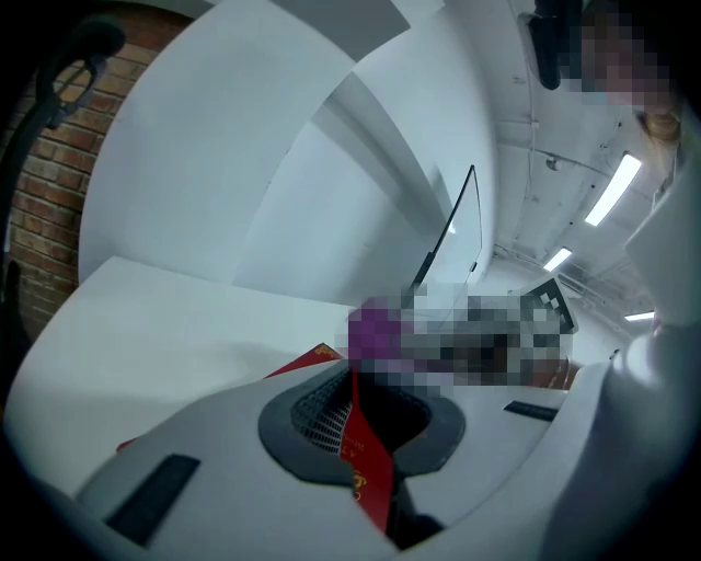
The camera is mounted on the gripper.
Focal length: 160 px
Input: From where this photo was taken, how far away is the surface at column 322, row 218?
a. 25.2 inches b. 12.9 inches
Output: a
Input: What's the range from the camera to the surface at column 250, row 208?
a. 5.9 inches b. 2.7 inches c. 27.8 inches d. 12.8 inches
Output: d
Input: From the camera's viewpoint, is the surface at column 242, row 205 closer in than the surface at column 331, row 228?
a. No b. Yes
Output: b
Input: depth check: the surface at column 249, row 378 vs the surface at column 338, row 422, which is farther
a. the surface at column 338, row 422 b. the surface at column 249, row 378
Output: b
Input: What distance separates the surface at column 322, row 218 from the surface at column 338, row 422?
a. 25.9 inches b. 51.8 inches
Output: a
